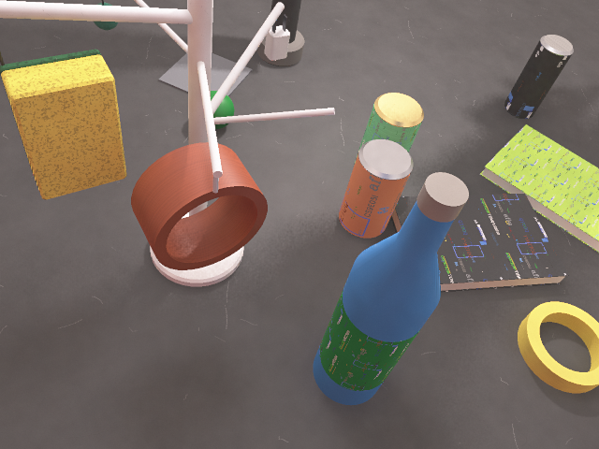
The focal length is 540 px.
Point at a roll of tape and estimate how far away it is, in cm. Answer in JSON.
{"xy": [189, 189], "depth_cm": 37.9}
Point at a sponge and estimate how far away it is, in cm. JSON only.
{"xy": [67, 121], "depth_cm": 38.9}
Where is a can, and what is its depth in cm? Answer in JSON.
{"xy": [374, 187], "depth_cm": 63.2}
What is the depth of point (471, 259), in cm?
69.0
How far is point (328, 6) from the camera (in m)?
1.06
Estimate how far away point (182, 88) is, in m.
0.83
